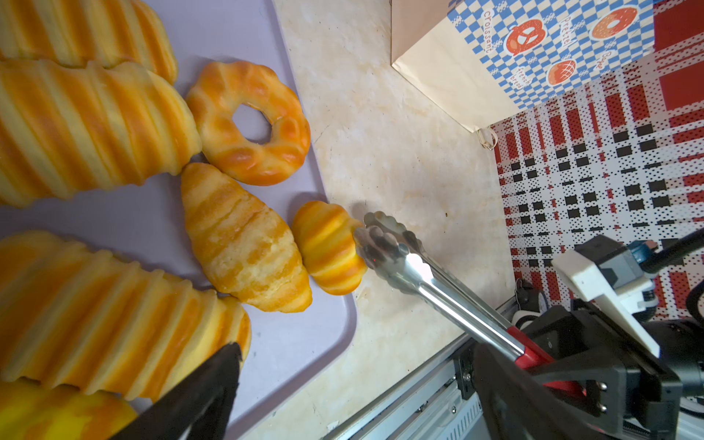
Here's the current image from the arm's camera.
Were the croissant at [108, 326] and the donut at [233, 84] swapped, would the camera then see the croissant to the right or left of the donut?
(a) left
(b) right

b

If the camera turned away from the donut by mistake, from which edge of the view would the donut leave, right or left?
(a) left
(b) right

a

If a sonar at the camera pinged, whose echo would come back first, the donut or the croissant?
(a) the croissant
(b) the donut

a

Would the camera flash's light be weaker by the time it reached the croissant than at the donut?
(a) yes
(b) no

b

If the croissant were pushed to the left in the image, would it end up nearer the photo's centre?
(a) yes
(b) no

b

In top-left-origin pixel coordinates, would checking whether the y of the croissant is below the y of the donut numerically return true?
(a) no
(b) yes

a

